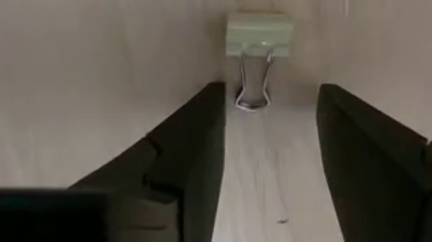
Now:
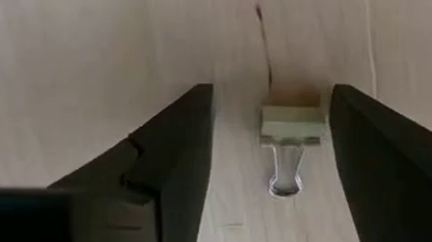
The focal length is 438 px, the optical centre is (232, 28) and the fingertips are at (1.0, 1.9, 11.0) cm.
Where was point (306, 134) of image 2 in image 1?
[274, 42]
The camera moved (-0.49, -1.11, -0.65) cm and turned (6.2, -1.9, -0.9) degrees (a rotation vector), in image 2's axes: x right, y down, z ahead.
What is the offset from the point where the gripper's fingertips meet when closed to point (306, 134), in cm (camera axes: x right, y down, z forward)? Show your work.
Same point in image 1: (274, 42)
Lens distortion: small
Without the rotation = (274, 42) rotated by (-6.2, 1.9, 0.9) degrees = (289, 91)
Parallax in y = 91 - 134 = -43 px
Pixels from centre = 91 - 28 = 63 px
Depth = (focal length * move down - pixels from centre * move ahead) / parallax = (438 * (-1.11) - 63 * (-0.65)) / (-43) = (-486.18 - (-40.95)) / (-43) = -445.23 / (-43) = 10.4 cm
Right of the camera = (x - centre x) * depth / focal length = (306 - 232) * 10.4 / 438 = 1.8 cm
Down from the camera = (y - centre y) * depth / focal length = (134 - 28) * 10.4 / 438 = 2.5 cm
Offset = (right, down, depth) - fingertips = (1.8, 2.5, 10.4) - (1.0, 1.9, 11.0) = (0.8, 0.6, -0.6) cm
Between the fingers? yes
